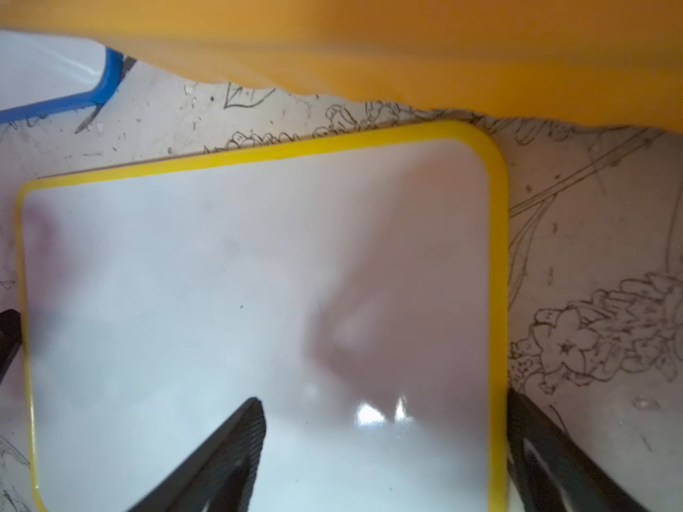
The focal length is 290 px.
how far left-right is the yellow-rimmed whiteboard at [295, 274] relative to the hand
Answer:
3.9cm left
how far do the fingers have to go forward to get to the yellow-rimmed whiteboard
Answer:
4.4cm
Going by the picture from the wrist, should the gripper shift up or shift down to point at the yellow-rimmed whiteboard?
Answer:
Up
